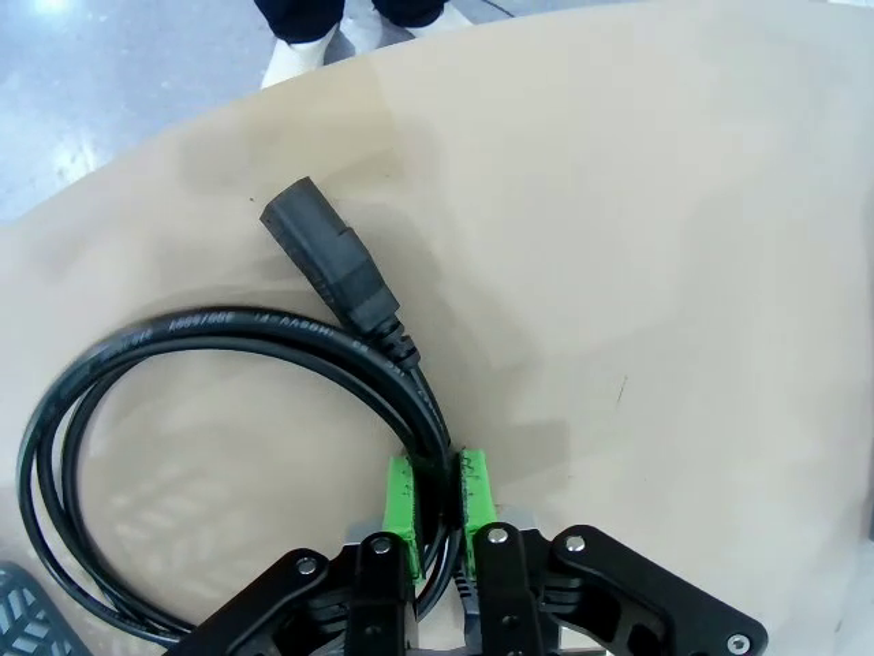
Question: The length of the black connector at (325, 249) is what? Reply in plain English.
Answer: Around 6.0 cm, longest side.

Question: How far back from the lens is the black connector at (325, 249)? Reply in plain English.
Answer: I'd estimate 12.5 cm.

